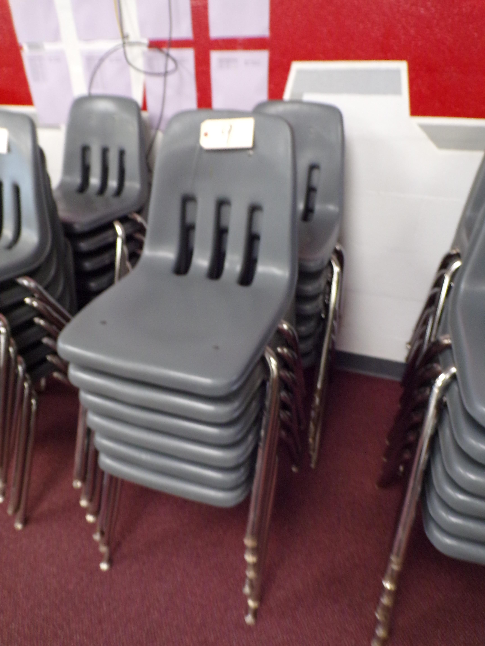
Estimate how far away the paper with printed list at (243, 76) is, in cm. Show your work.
Opposite edges: (239, 50), (239, 109)
Real size ≈ 19.7 cm
Apparent size = 109 - 50 = 59 px
Focal length ≈ 470 px
Depth = focal length · real size / apparent size = 470 · 19.7 / 59 = 156.9 cm
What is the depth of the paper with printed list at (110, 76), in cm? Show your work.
Opposite edges: (84, 73), (129, 73)
Real size ≈ 16.7 cm
Apparent size = 129 - 84 = 45 px
Depth = focal length · real size / apparent size = 470 · 16.7 / 45 = 174.4 cm
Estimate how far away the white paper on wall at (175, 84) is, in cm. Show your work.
Opposite edges: (158, 52), (162, 130)
Real size ≈ 27.5 cm
Apparent size = √((162 - 158)² + (130 - 52)²) = 78 px
Depth = focal length · real size / apparent size = 470 · 27.5 / 78 = 165.7 cm
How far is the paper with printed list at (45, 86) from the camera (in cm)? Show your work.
Opposite edges: (42, 48), (58, 126)
Real size ≈ 30.9 cm
Apparent size = √((58 - 42)² + (126 - 48)²) = 80 px
Depth = focal length · real size / apparent size = 470 · 30.9 / 80 = 181.5 cm
